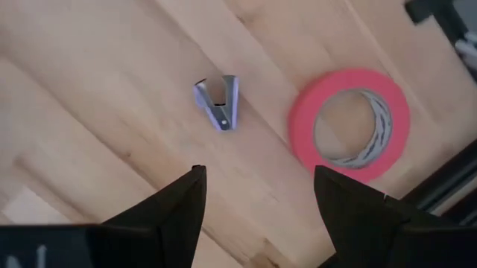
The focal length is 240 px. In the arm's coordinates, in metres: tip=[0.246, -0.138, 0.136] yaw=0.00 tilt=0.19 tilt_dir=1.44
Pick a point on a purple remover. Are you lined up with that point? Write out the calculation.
Purple remover: at (223, 119)
Where the gripper would land: (247, 132)
Gap right in the image ≈ -0.024 m
Gap up in the image ≈ 0.015 m
Image right, in the arm's axes = (cos(yaw), sin(yaw)) = (cos(0.00), sin(0.00)) = (1.000, 0.000)
Image up, in the arm's axes = (-sin(yaw), cos(yaw)) = (0.000, 1.000)
Move = gap right × image right + gap up × image up = -0.024 × (1.000, 0.000) + 0.015 × (0.000, 1.000) = (-0.024, 0.015) m
Goal = tip + move = (0.246, -0.138) + (-0.024, 0.015) = (0.222, -0.123) m
Length of the move = √((-0.024)² + 0.015²) = 0.028 m
Lined up (within 0.02 m)? 0.028 ≥ 0.02, so no
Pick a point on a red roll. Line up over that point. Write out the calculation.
Red roll: at (350, 122)
Where the gripper would land: (247, 132)
Gap right in the image ≈ 0.113 m
Gap up in the image ≈ 0.009 m
Image right, in the arm's axes = (cos(yaw), sin(yaw)) = (cos(0.00), sin(0.00)) = (1.000, 0.000)
Image up, in the arm's axes = (-sin(yaw), cos(yaw)) = (0.000, 1.000)
Move = gap right × image right + gap up × image up = 0.113 × (1.000, 0.000) + 0.009 × (0.000, 1.000) = (0.113, 0.009) m
Goal = tip + move = (0.246, -0.138) + (0.113, 0.009) = (0.359, -0.129) m
Length of the move = √(0.113² + 0.009²) = 0.113 m
Lined up before moving (within 0.02 m)? 0.113 ≥ 0.02, so no
